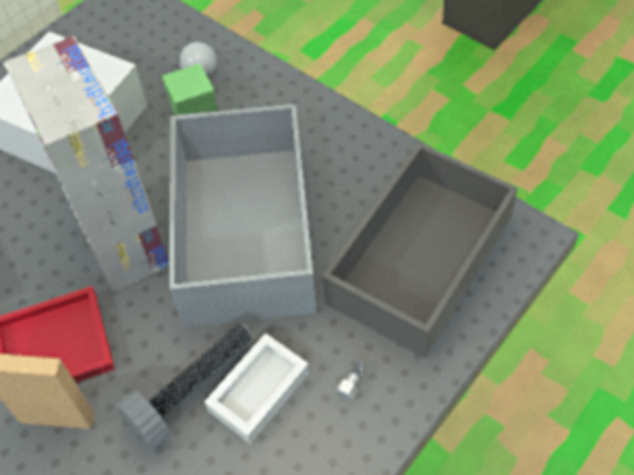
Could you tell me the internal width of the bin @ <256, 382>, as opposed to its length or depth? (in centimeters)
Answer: 3
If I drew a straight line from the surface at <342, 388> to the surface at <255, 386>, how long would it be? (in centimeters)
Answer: 8
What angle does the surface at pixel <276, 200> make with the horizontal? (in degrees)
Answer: 0
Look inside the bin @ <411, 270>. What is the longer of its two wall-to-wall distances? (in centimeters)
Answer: 16
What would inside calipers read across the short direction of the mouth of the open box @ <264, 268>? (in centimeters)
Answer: 11
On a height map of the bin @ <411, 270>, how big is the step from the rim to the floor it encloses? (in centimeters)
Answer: 5
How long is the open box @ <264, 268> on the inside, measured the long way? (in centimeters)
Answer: 18
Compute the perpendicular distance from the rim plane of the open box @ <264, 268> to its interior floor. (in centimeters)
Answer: 7
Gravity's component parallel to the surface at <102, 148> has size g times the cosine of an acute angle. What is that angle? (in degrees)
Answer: 0
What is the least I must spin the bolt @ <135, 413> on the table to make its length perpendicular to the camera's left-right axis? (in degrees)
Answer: 50
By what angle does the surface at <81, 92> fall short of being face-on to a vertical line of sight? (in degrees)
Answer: 0
